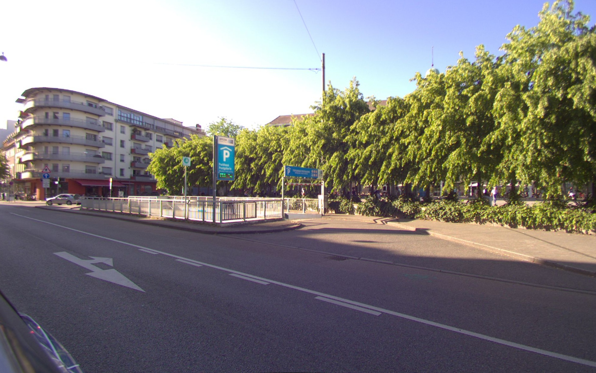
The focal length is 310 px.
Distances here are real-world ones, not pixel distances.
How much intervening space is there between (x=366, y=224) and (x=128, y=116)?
6316cm

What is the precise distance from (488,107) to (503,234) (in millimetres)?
4785

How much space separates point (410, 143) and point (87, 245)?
14.2 metres

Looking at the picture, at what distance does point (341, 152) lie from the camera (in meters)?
19.0

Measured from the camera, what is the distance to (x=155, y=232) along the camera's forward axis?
12478 millimetres

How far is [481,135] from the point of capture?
1290 centimetres

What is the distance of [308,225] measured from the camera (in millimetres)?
14736

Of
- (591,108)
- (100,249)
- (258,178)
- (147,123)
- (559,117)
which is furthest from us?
(147,123)

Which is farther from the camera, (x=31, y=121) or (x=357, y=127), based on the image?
(x=31, y=121)

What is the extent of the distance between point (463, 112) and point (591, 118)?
13.4 ft

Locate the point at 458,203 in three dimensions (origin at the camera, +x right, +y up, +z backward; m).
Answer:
(7.57, -0.81, -14.23)

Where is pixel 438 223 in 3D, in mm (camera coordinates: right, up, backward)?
(6630, -1679, -14144)

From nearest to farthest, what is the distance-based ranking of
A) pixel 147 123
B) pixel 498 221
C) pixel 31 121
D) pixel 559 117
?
1. pixel 559 117
2. pixel 498 221
3. pixel 31 121
4. pixel 147 123

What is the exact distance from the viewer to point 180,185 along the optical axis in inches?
1369

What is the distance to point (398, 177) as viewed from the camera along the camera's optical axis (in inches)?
646

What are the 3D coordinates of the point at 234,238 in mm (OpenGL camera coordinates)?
(-2107, -1864, -11111)

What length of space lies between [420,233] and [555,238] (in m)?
3.95

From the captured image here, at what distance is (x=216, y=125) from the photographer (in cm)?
5719

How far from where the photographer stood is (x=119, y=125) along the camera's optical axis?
61608 millimetres

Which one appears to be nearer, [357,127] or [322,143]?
[357,127]

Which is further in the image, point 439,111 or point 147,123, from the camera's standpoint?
point 147,123

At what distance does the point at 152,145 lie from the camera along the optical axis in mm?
70533

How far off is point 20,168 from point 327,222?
245 ft
